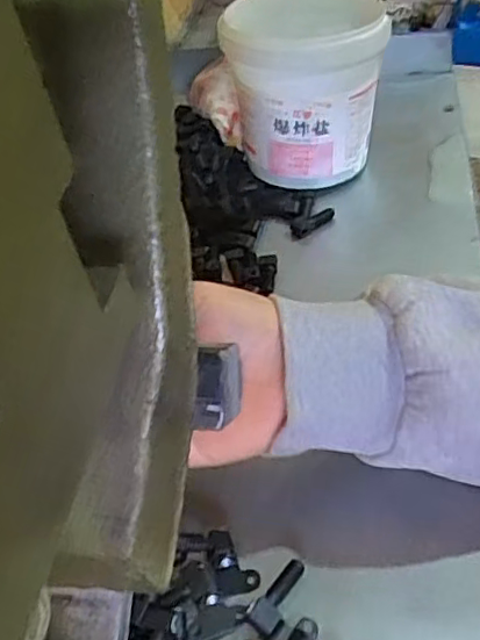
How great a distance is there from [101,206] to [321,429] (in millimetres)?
188

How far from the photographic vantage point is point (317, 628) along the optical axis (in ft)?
1.030

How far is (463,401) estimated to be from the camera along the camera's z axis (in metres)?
0.299

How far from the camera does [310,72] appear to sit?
17.99 inches

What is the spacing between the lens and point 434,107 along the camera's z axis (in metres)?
0.607

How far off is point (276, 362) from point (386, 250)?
0.737 ft

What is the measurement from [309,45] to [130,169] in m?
0.339

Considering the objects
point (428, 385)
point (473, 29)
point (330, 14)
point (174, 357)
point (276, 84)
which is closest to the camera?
point (174, 357)

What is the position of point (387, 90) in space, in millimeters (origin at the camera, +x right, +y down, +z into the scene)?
(140, -219, 629)

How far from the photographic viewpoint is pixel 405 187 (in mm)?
522

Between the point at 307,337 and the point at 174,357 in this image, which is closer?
the point at 174,357

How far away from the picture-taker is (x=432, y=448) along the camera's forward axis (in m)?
0.308

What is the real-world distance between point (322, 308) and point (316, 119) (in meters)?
0.212

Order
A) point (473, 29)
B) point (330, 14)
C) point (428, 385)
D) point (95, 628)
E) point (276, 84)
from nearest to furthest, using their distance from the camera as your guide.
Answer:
point (95, 628)
point (428, 385)
point (276, 84)
point (330, 14)
point (473, 29)

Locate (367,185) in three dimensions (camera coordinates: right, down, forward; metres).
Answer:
(0.101, -0.106, 0.525)

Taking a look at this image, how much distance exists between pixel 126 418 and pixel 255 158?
406mm

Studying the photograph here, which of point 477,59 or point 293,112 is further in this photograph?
point 477,59

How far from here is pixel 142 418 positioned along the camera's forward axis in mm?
162

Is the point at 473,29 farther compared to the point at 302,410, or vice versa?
the point at 473,29

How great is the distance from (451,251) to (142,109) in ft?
1.261

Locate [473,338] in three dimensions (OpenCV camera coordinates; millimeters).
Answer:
(107, 8, 308)

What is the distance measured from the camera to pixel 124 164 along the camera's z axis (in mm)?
151

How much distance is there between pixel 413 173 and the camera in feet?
1.749
